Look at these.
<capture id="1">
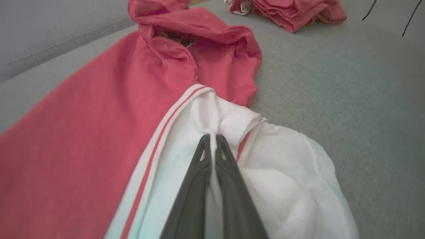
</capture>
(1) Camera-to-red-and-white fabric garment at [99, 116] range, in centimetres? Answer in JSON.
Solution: {"answer_cm": 13.3}
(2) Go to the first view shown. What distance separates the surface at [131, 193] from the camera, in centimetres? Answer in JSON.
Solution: {"answer_cm": 10.4}
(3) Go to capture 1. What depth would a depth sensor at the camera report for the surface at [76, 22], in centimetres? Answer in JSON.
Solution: {"answer_cm": 37.0}
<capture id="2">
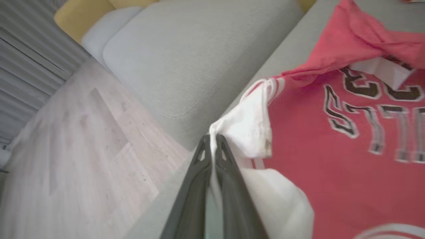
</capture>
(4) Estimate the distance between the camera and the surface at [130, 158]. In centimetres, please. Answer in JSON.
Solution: {"answer_cm": 93.3}
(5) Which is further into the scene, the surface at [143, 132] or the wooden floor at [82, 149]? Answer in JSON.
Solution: {"answer": "wooden floor at [82, 149]"}
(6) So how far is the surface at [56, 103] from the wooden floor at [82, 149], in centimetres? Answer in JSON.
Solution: {"answer_cm": 153.5}
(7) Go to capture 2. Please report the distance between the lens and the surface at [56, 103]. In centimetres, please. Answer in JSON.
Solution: {"answer_cm": 212.0}
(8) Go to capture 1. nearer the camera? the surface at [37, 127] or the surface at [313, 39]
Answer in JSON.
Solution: {"answer": "surface at [37, 127]"}
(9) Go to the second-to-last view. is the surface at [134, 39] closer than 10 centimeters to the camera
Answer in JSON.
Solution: {"answer": false}
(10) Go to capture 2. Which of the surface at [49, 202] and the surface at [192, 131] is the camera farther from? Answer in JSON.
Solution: {"answer": "surface at [49, 202]"}
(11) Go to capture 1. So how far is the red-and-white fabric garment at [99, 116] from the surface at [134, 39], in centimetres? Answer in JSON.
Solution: {"answer_cm": 11.1}
